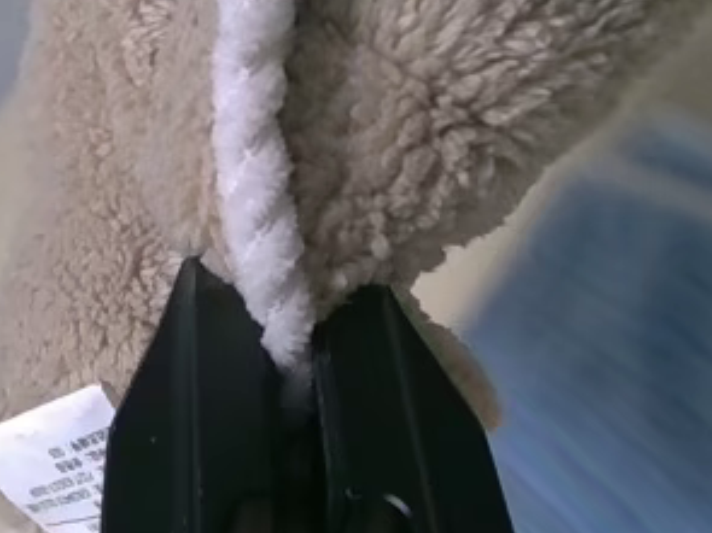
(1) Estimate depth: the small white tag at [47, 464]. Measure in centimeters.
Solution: It's about 13.2 cm away.
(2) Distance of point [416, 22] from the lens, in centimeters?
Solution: The camera is 10.8 cm from point [416, 22].
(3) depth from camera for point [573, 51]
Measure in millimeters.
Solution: Point [573, 51] sits about 110 mm away.
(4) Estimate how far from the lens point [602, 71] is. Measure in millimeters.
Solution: Approximately 112 mm.
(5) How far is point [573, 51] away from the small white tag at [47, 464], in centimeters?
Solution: Roughly 8.8 cm.
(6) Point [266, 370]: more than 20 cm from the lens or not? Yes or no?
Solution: No
